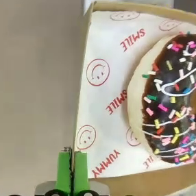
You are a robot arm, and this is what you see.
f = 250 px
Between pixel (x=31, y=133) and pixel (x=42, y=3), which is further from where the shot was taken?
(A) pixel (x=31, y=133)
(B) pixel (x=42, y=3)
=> A
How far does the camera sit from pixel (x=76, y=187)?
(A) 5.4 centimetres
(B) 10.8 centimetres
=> B
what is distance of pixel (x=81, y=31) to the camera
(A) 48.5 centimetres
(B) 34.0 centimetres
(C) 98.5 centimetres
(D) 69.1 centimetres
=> A
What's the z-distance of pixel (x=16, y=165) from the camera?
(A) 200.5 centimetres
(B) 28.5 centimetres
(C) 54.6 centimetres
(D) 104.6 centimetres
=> C
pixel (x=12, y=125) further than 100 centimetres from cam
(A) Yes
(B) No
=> B
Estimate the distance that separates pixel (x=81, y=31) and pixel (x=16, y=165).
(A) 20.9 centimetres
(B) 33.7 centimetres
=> B
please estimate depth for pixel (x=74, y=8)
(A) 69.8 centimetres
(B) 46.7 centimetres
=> B
